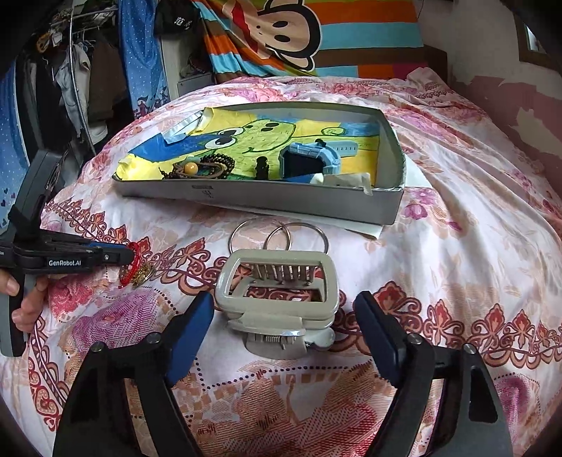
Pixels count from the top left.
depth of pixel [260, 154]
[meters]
0.256 m.

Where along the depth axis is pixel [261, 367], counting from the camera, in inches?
4.0 in.

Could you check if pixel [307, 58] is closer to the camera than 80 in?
Yes.

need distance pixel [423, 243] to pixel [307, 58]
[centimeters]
154.2 cm.

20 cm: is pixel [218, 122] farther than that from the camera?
Yes.

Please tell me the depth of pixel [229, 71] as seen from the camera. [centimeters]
94.5 cm.

